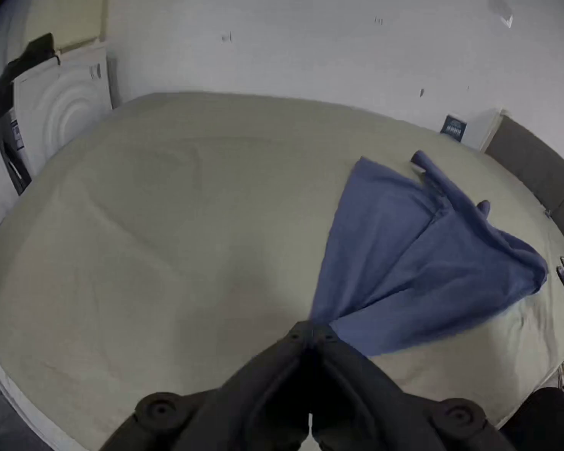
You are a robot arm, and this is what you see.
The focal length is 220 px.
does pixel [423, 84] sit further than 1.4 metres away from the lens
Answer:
Nope.
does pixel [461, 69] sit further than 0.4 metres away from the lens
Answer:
Yep.
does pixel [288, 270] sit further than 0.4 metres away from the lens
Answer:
Nope.
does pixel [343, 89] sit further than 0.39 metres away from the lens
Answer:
Yep.
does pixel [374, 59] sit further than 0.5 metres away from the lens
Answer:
Yep.
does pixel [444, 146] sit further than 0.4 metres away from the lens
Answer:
Yep.
